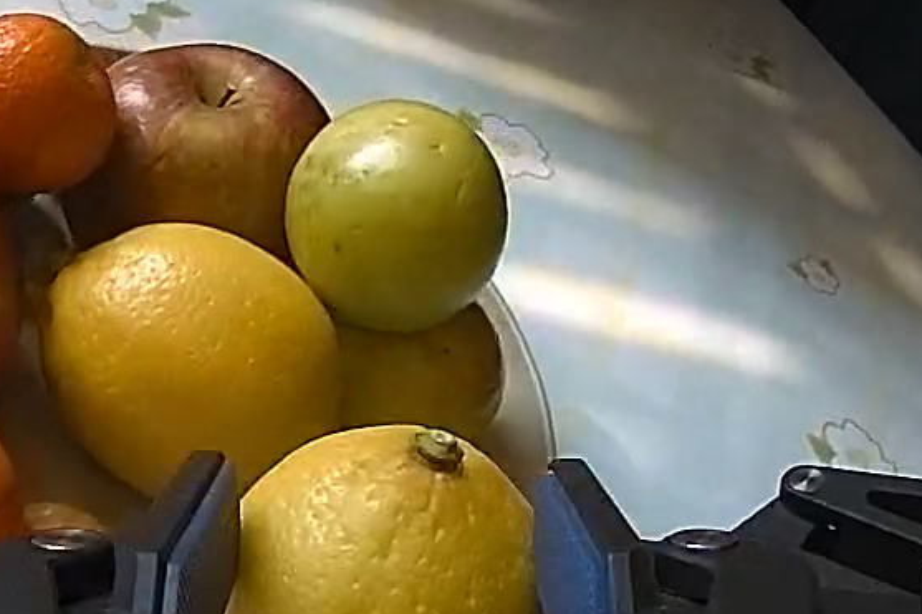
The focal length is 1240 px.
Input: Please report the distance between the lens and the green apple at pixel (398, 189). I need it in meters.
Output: That's 0.245 m.
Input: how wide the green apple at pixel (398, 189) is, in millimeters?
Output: roughly 46 mm
